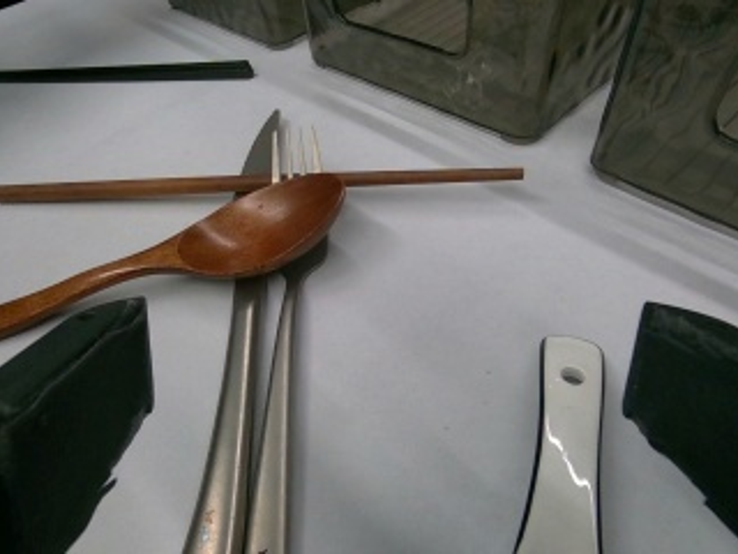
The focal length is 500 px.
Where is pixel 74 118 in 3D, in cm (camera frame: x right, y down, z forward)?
(-17.6, -9.5, 28.7)

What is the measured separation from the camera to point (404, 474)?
0.136m

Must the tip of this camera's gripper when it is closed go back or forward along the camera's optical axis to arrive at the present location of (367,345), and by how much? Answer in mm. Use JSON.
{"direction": "forward", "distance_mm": 52}

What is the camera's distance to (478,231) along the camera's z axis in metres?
0.192

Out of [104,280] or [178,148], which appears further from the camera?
[178,148]

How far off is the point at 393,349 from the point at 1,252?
184 millimetres

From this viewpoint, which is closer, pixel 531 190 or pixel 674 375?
pixel 674 375

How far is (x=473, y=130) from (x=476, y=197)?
0.046 meters

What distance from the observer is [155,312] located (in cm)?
18.2

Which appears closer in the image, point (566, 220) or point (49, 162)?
point (566, 220)

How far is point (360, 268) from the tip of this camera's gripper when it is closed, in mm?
74

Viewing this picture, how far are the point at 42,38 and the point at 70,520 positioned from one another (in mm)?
445

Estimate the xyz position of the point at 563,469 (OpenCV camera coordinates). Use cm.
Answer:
(4.6, 4.5, 12.1)

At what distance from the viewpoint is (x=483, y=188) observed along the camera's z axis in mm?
208

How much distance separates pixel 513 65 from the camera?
0.668ft

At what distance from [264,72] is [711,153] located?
9.05 inches

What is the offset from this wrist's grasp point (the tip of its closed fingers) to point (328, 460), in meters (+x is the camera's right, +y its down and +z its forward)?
(-0.013, 0.045, 0.028)

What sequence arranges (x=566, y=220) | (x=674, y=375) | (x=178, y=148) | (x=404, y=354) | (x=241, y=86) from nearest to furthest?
(x=674, y=375) < (x=404, y=354) < (x=566, y=220) < (x=178, y=148) < (x=241, y=86)

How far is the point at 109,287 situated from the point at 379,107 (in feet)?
0.508

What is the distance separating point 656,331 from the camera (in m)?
0.078

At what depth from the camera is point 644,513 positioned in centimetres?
12.5

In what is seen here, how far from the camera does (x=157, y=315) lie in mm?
181

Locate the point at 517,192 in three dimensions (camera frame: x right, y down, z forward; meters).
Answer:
(0.059, -0.034, 0.204)

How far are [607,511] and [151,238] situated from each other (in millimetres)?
188

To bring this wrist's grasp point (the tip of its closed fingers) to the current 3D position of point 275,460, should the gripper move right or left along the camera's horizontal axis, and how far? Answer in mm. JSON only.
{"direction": "left", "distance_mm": 27}

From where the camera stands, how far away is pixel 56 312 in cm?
18.5

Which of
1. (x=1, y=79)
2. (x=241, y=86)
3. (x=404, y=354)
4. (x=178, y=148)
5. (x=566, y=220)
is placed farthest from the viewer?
(x=1, y=79)
